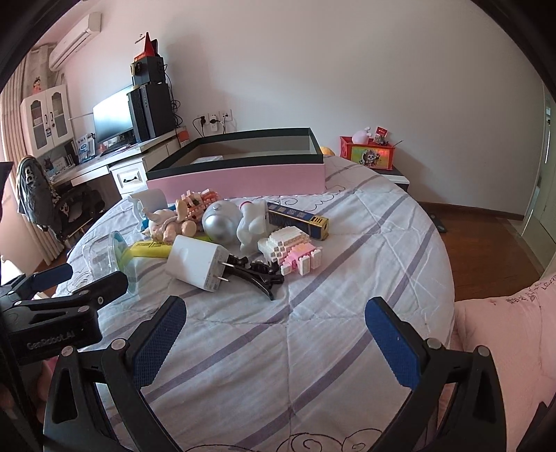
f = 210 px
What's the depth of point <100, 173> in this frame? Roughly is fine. 0.97 m.
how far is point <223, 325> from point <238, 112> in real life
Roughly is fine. 1.41 m.
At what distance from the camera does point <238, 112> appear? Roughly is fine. 1.22 m.
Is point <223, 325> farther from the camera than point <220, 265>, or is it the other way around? Point <220, 265>.
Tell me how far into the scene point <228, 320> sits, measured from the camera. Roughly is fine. 0.14 m.
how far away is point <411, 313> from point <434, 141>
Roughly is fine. 1.67 m.
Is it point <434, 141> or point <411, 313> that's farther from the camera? Point <434, 141>.
